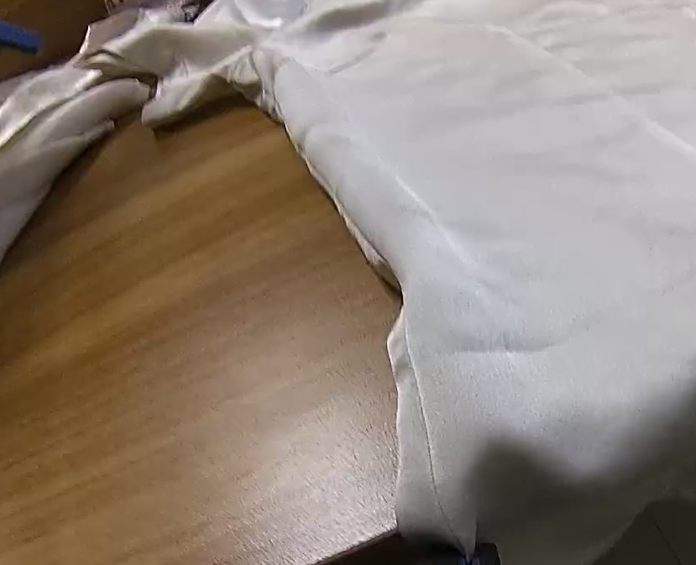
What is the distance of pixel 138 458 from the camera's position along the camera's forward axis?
182 millimetres

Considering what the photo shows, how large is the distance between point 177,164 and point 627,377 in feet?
0.78

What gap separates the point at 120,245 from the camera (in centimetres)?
26.7

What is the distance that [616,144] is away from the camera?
21.3cm

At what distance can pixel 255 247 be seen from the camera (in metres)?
0.23

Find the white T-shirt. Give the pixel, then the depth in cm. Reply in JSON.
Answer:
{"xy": [642, 158], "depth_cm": 20.4}

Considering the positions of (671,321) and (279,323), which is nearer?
(671,321)

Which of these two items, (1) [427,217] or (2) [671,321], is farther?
(1) [427,217]

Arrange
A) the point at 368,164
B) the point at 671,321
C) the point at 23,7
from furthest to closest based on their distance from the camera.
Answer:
the point at 23,7
the point at 368,164
the point at 671,321

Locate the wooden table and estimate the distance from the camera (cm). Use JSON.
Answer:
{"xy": [138, 326], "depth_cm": 22.4}

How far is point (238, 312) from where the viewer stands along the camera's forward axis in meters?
0.21

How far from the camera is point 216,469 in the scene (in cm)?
17.0

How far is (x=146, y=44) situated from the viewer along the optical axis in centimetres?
39.2

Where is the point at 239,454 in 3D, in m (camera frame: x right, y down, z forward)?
(-0.032, 0.047, 0.171)

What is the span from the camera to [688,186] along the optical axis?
0.19 m

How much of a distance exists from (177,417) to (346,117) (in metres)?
0.15

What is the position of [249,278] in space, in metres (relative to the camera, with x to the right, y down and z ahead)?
(-0.035, -0.002, 0.221)

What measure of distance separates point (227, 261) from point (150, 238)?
0.05 metres

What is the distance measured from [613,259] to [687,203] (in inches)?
1.51
